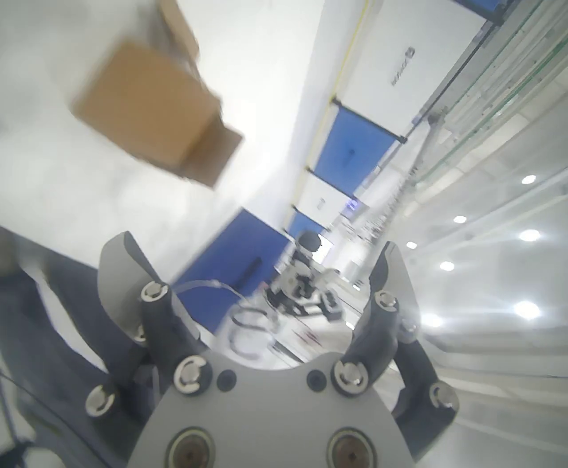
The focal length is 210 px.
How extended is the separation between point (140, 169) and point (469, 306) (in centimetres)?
619.0

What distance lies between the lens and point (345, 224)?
735.0 cm

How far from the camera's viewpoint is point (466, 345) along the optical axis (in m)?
4.595

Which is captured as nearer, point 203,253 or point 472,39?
point 203,253

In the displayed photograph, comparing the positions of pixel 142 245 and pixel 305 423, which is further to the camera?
pixel 142 245

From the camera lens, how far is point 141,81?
0.563 feet

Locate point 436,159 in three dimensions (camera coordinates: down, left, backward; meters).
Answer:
(-1.725, -3.727, -4.771)

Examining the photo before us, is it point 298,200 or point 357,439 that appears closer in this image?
point 357,439

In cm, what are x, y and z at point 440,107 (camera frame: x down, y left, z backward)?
(-238.3, -309.3, -376.9)

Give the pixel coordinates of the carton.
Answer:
(151, 115)

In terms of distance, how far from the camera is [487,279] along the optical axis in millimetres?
4066

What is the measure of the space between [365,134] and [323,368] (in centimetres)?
368.4

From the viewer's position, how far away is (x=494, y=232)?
396.8cm

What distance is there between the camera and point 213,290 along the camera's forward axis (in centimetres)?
66.6

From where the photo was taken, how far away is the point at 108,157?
8.96 inches

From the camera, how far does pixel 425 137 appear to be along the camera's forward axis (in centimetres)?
444.2

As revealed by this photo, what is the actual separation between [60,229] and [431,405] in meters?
0.342

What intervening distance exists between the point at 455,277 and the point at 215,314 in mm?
5973
